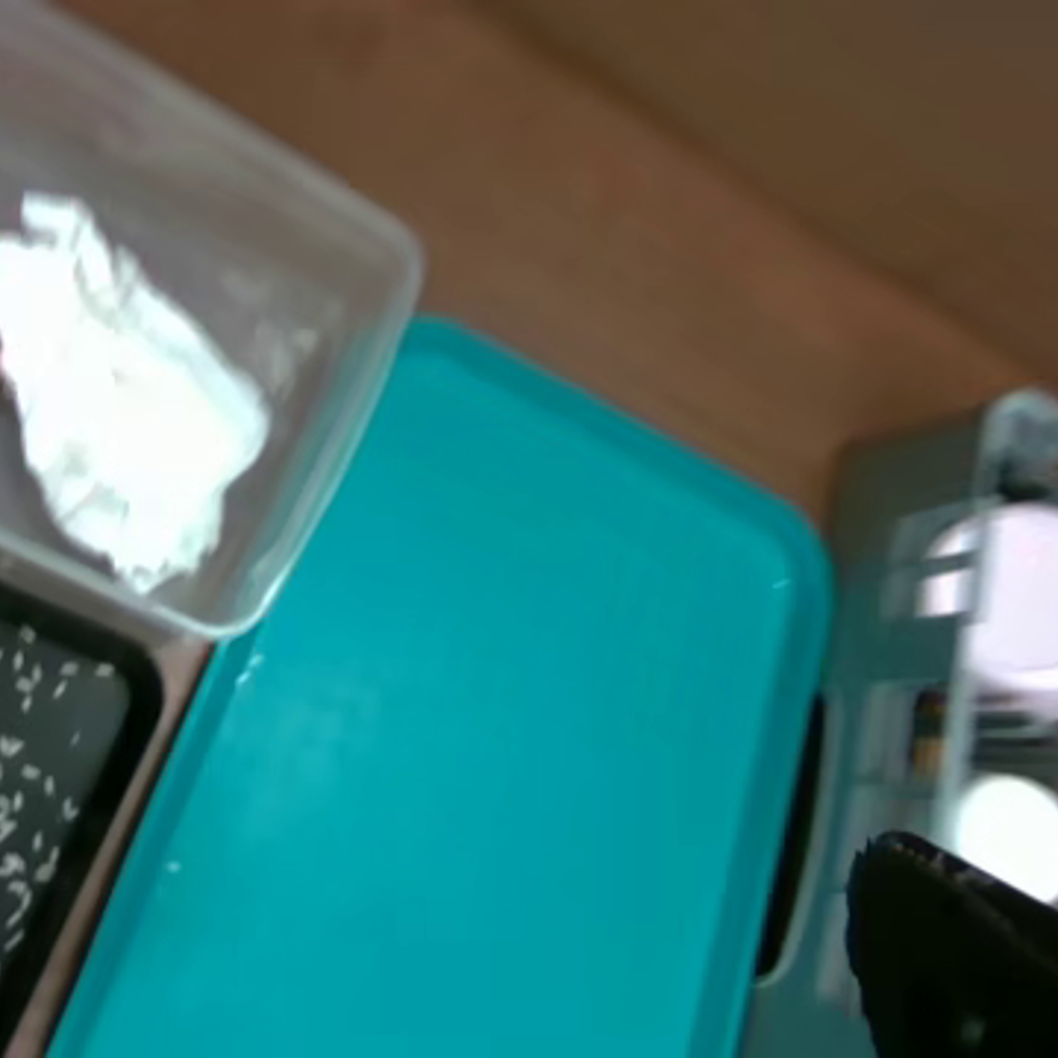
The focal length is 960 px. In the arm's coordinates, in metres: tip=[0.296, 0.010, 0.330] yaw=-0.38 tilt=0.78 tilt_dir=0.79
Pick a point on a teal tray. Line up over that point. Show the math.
Teal tray: pixel (451, 865)
Spot straight below the gripper: (108, 791)
Gap right in the picture: about 0.157 m
Gap up in the picture: about -0.033 m
Picture right, in the arm's axes = (cos(yaw), sin(yaw)) = (cos(-0.38), sin(-0.38)) = (0.929, -0.371)
Picture up, in the arm's axes = (-sin(yaw), cos(yaw)) = (0.371, 0.929)
Move = gap right * picture right + gap up * picture up = 0.157 * (0.929, -0.371) + (-0.033) * (0.371, 0.929) = (0.134, -0.089) m
New position = tip + move = (0.296, 0.010) + (0.134, -0.089) = (0.430, -0.079) m
Distance to move = sqrt(0.134^2 + (-0.089)^2) = 0.161 m
Lined up before moving (within 0.02 m)? 0.161 >= 0.02, so no
